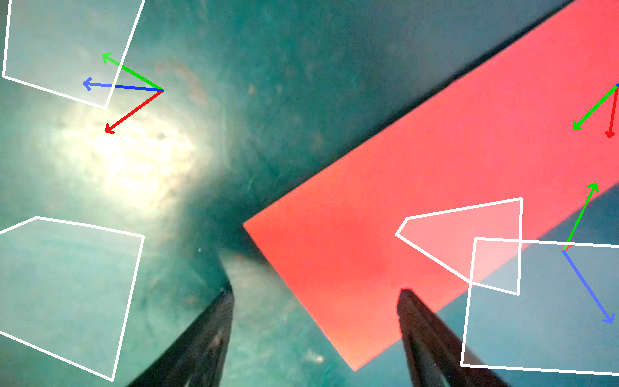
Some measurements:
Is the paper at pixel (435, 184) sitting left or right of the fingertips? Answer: right
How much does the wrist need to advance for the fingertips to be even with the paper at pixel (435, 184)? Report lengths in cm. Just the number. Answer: 2.4
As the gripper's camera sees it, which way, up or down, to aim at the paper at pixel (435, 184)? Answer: up
